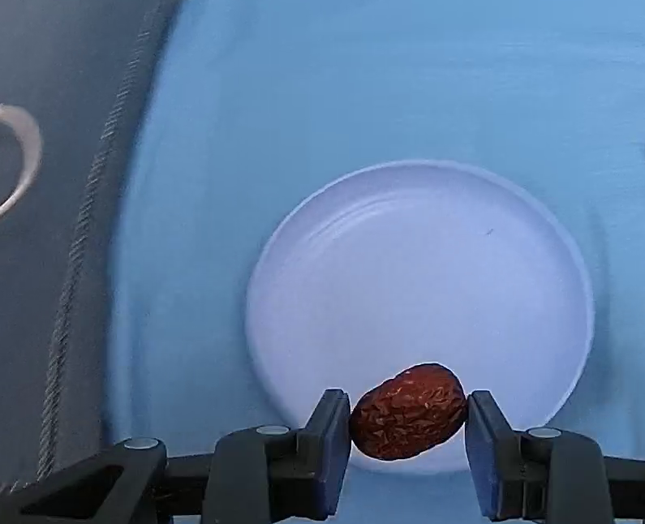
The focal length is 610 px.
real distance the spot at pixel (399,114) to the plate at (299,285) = 6.4 in.
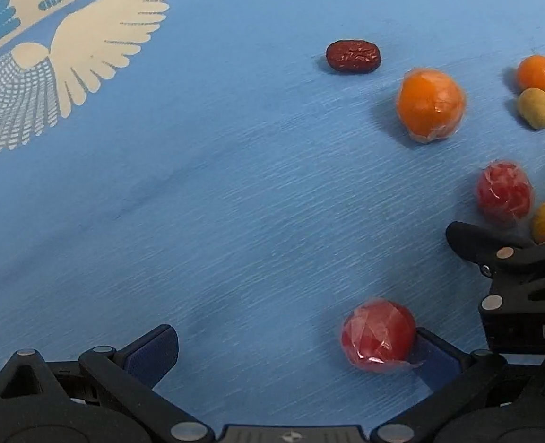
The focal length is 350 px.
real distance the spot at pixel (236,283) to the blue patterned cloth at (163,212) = 2.2 in.
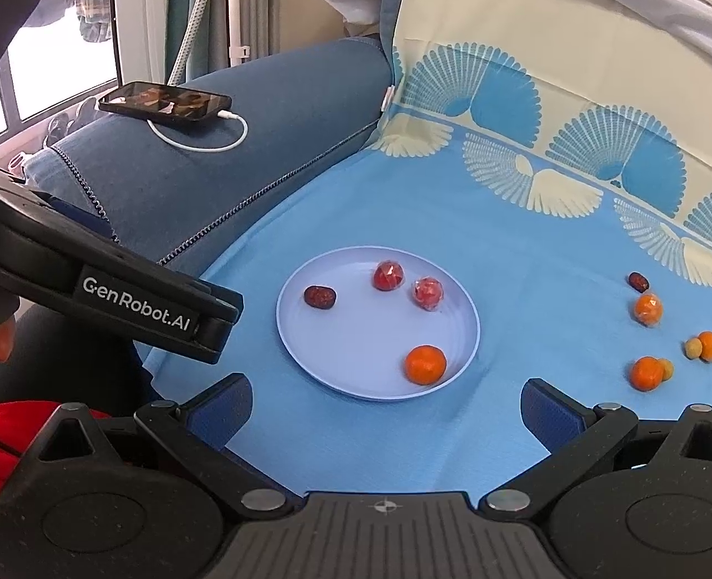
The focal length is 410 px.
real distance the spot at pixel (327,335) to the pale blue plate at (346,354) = 1.1 in.
